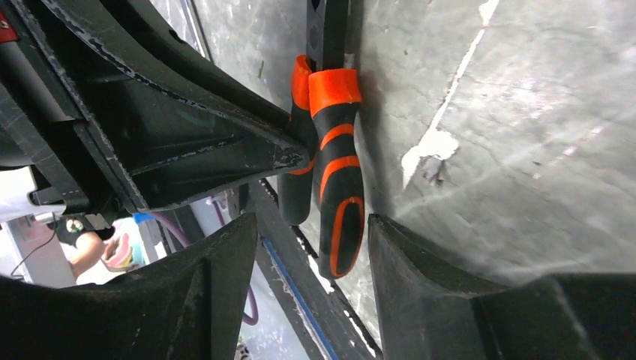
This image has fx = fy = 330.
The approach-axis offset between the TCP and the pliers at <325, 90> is 0.8 in.
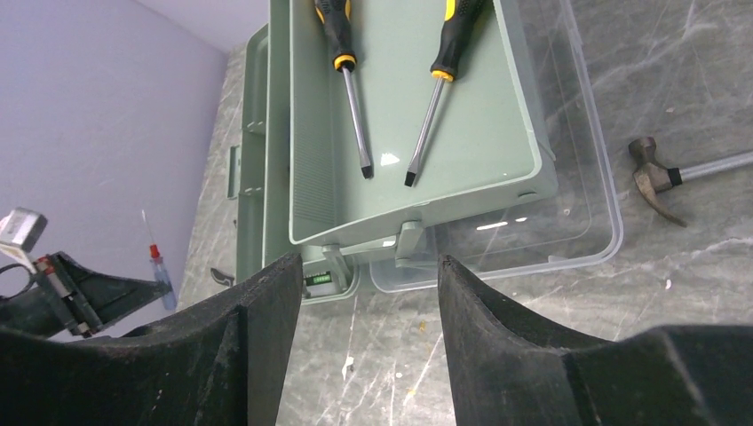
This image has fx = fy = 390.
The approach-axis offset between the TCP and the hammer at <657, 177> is 5.8 in.
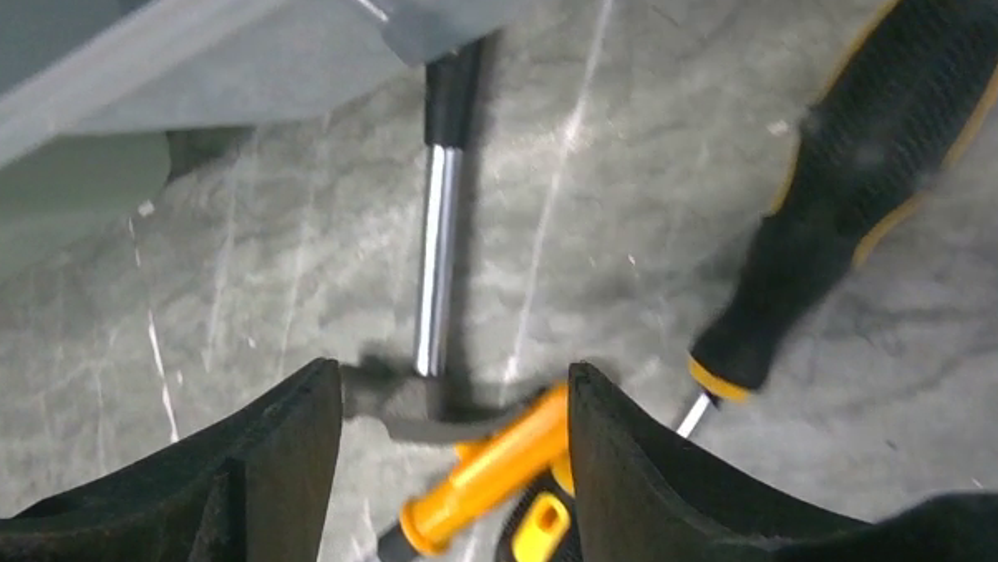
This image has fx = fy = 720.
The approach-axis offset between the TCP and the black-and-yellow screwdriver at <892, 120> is 1.3 in.
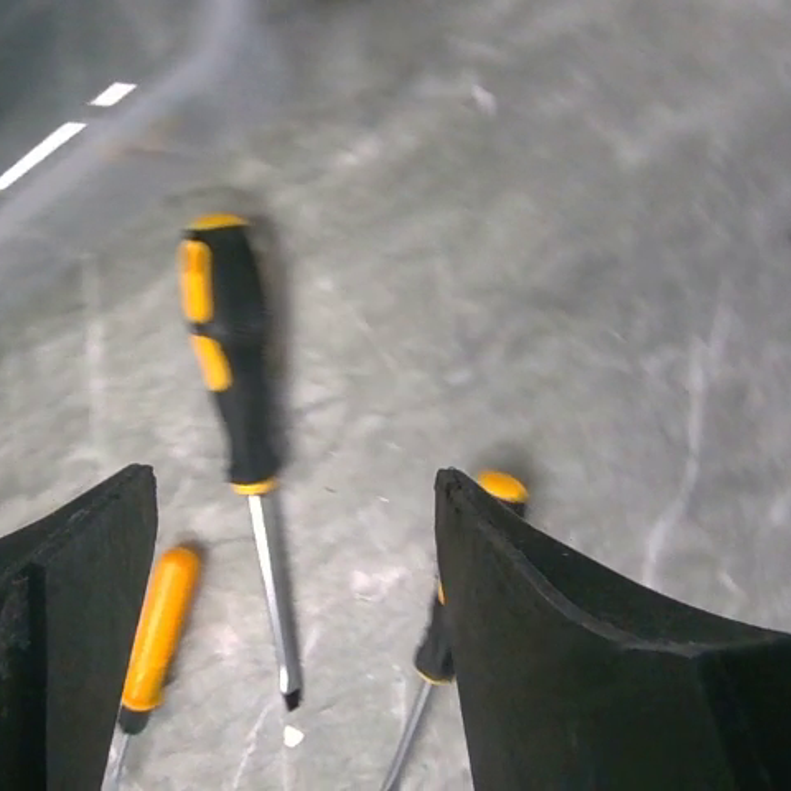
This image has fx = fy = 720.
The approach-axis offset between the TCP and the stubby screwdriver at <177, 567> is 2.0 in.
